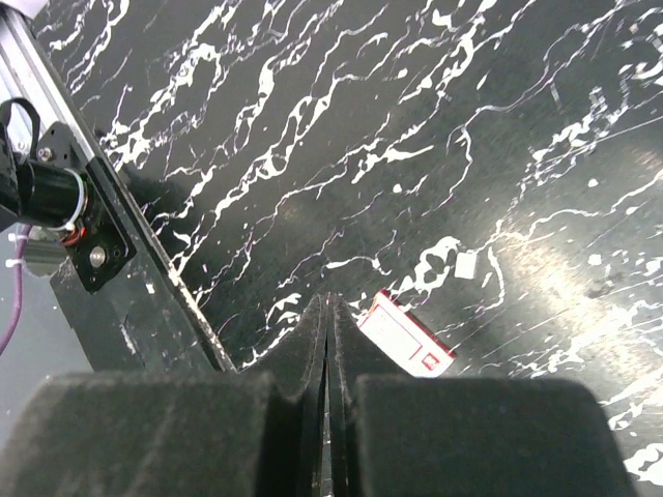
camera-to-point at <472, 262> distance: 27.7 centimeters
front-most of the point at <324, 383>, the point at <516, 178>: the point at <324, 383>
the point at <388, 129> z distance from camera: 31.0 centimeters
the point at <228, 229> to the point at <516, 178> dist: 23.2 centimeters
